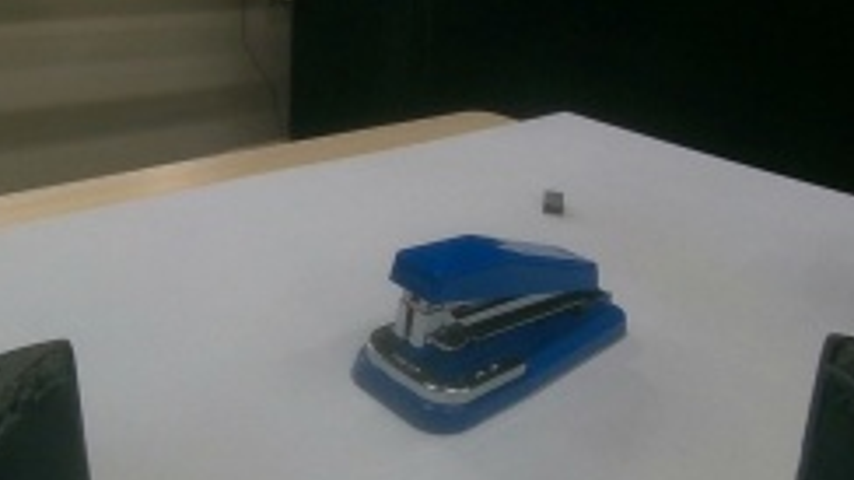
The stapler at 505,317 is approximately 7.0 cm in width.
The estimated length of the stapler at 505,317 is 10.7 cm.
